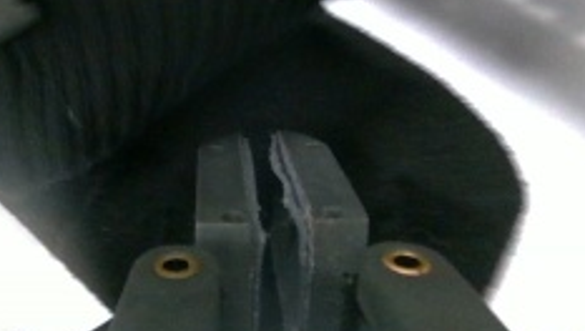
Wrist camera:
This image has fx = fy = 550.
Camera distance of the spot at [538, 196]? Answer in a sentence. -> The range from the camera to the spot at [538, 196] is 4.7 in.
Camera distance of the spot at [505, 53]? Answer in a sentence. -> The range from the camera to the spot at [505, 53] is 5.1 in.
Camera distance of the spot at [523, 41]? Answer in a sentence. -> The range from the camera to the spot at [523, 41] is 5.2 in.
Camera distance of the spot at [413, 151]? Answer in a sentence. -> The range from the camera to the spot at [413, 151] is 3.8 in.
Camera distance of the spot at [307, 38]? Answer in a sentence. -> The range from the camera to the spot at [307, 38] is 4.1 in.
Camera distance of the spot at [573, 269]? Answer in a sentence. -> The range from the camera to the spot at [573, 269] is 4.5 in.
